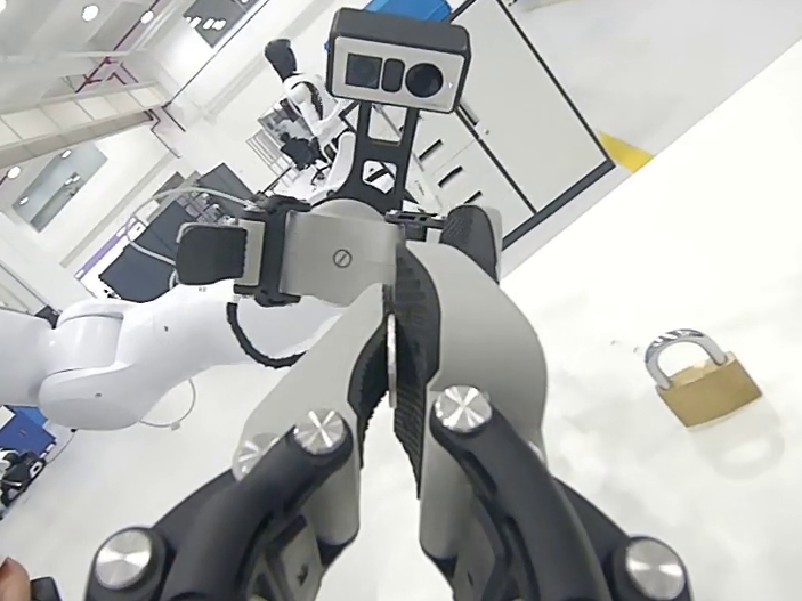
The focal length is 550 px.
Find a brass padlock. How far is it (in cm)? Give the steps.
Pixel: (715, 386)
Opposite edges: (661, 399), (730, 353)
Apparent size = √((730 - 661)² + (399 - 353)²) = 83 px
True size ≈ 4.2 cm
Distance = focal length · true size / apparent size = 550 · 4.2 / 83 = 27.8 cm
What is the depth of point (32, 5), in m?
4.465
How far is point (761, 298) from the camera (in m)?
0.328
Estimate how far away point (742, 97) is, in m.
0.507
